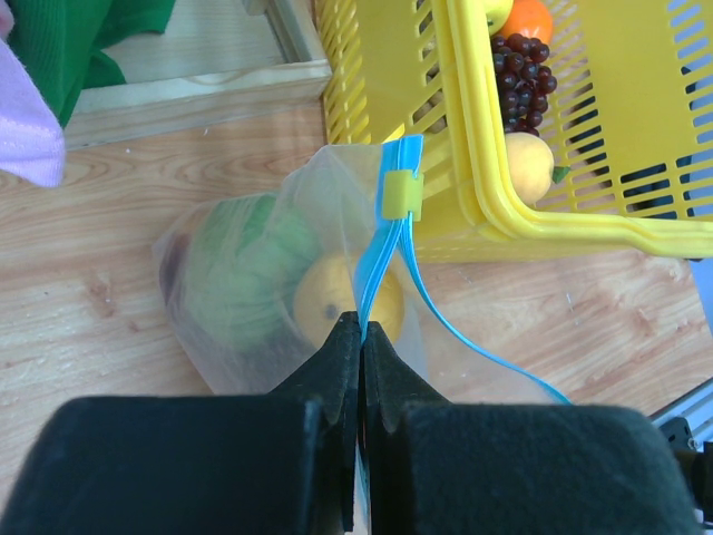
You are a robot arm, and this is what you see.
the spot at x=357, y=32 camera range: 0.332 metres
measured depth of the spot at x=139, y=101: 0.304 metres
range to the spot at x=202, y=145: 0.370 metres
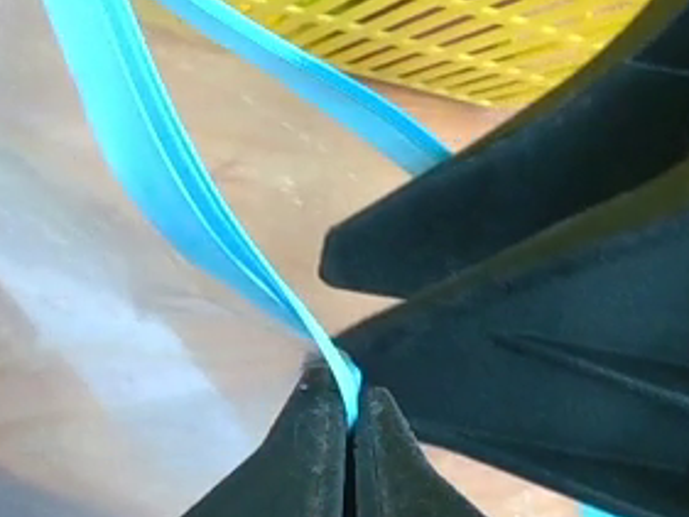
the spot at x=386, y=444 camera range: 0.115 metres
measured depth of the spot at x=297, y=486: 0.100 metres
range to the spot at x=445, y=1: 0.357 metres
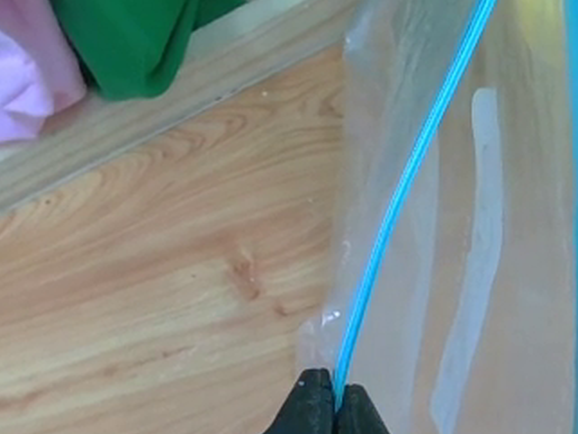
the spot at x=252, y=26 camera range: 0.415 metres
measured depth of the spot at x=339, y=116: 0.442 metres
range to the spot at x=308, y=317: 0.411 metres
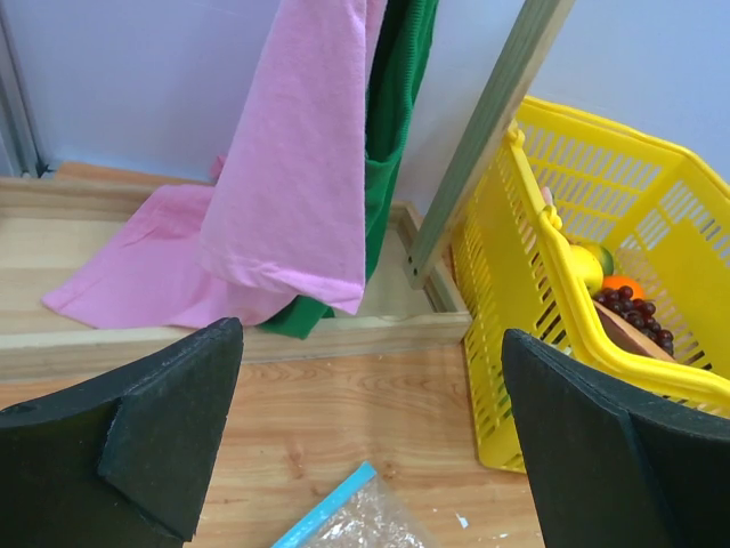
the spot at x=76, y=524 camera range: 0.071 metres
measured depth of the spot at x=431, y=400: 0.507 metres
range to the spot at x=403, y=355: 0.541 metres
